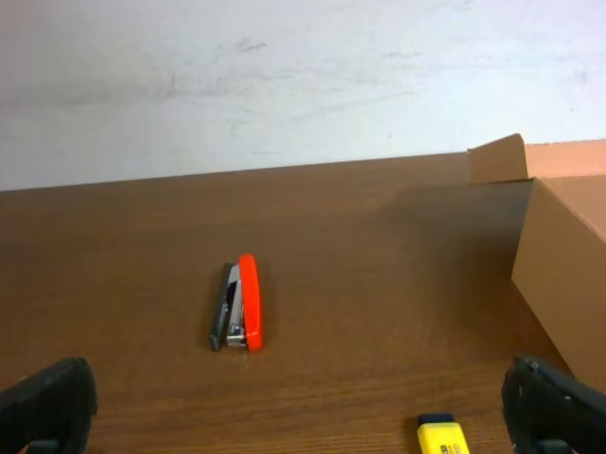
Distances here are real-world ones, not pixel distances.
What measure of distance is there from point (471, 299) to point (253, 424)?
0.679ft

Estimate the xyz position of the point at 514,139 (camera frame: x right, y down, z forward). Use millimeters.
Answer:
(170, -71, 337)

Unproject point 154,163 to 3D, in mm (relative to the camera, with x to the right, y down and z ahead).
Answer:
(-219, -94, 620)

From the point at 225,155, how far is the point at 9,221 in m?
0.295

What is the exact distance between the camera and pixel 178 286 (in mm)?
399

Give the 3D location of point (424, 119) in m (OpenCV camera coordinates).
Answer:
(0.174, -0.154, 0.603)

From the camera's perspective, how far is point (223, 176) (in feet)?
2.022

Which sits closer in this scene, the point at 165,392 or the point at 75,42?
the point at 165,392

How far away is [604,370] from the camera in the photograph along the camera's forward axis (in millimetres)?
251

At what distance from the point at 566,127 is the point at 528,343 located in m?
0.444

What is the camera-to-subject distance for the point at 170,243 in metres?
0.467

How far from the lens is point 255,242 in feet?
1.501

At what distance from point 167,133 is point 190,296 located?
0.302m

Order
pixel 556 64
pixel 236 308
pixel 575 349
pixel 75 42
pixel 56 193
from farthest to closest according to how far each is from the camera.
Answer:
pixel 56 193 > pixel 556 64 > pixel 75 42 > pixel 236 308 > pixel 575 349

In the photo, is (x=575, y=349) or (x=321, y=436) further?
(x=575, y=349)

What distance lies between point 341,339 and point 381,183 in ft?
0.931

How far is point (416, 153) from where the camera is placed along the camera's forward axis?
0.630 m

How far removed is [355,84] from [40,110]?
1.421ft

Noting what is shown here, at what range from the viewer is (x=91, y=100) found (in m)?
0.568

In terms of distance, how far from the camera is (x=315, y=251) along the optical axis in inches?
17.12

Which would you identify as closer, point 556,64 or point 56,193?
point 556,64

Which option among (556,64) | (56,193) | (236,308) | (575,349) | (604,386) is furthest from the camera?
(56,193)

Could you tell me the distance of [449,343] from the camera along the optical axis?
1.038 feet
